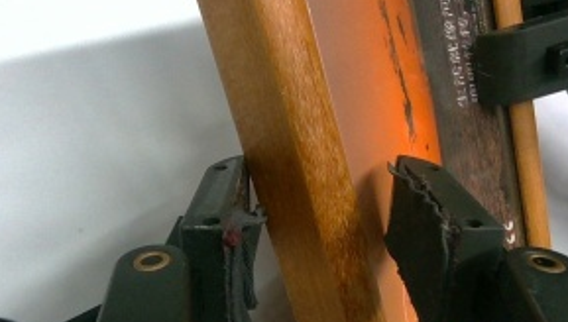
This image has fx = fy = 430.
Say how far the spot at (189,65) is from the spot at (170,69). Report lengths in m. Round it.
0.01 meters.

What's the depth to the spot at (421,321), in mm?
83 millimeters.

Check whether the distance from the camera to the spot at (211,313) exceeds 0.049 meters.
Yes.

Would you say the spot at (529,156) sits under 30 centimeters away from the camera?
Yes.

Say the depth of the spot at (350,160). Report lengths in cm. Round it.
10 centimeters.

